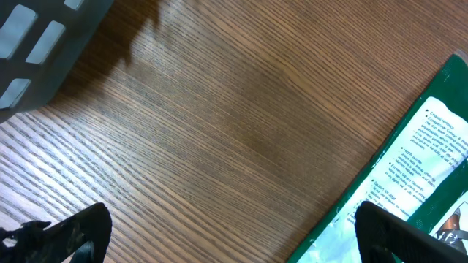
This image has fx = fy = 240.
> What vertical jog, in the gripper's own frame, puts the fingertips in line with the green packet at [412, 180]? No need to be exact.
41mm down.
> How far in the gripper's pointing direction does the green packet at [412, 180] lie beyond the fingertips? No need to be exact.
77mm.
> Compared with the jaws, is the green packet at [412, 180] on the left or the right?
Right.
